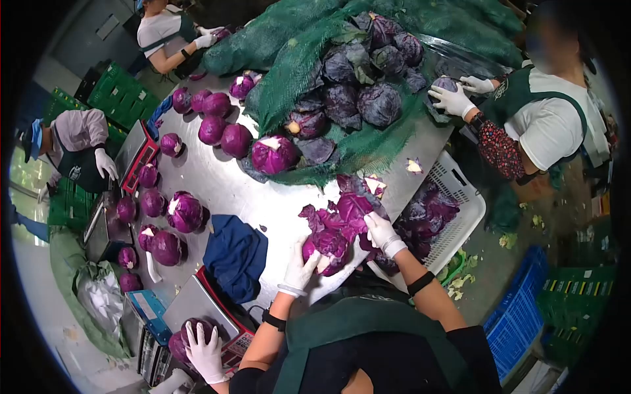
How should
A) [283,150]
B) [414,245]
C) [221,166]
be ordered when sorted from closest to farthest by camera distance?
[283,150] → [221,166] → [414,245]

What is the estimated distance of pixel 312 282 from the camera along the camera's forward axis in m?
0.533

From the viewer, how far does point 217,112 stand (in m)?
0.631

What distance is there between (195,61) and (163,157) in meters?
0.587

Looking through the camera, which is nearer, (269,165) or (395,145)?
(269,165)

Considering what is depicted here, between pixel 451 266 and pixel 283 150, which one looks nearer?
pixel 283 150

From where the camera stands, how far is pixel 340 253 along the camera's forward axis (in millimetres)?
445

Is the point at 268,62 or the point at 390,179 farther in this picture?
the point at 268,62

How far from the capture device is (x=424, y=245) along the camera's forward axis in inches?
33.76

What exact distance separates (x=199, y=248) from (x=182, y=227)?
110mm

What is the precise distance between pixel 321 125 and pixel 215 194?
422 millimetres

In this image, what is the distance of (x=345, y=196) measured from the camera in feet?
1.755

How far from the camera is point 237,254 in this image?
1.814ft

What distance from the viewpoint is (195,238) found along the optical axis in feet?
2.000

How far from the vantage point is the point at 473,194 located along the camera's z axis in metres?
0.733

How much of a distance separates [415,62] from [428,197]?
0.658 m

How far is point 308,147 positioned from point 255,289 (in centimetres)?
46.0

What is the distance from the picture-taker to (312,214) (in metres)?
0.560

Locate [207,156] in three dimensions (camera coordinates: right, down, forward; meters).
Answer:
(-0.417, -0.145, 0.673)

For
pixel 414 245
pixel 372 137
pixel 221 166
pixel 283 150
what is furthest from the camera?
pixel 414 245

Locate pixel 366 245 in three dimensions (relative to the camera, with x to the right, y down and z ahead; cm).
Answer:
(12.8, 13.4, 50.8)

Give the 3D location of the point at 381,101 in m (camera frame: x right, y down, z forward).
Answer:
(0.172, -0.253, 0.492)

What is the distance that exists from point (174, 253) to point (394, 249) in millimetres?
676
